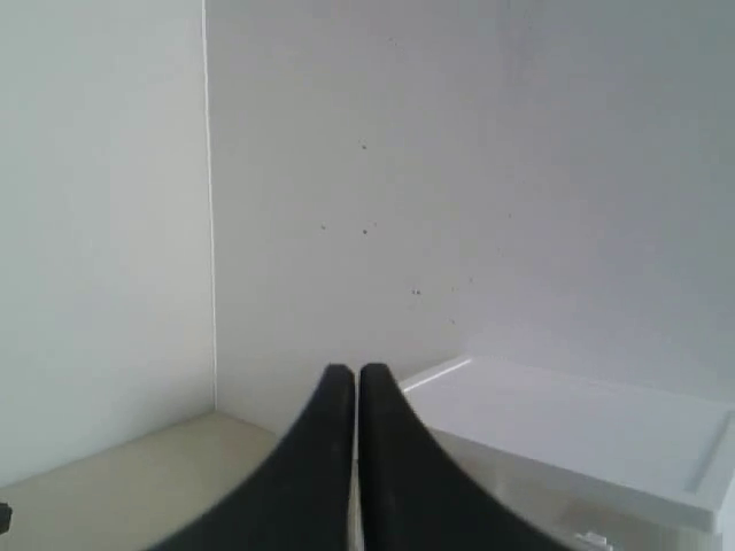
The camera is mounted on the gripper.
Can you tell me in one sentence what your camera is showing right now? I see my dark gripper fingers in front of pale walls with a few small dark marks, with a flat white surface on the right and a beige surface on the left.
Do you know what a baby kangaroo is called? A baby kangaroo is called a joey.
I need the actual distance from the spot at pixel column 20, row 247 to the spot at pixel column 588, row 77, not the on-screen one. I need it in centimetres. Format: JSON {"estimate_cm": 84.2}
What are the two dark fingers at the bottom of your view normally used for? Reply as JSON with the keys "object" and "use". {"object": "gripper fingers", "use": "grasping and holding things"}
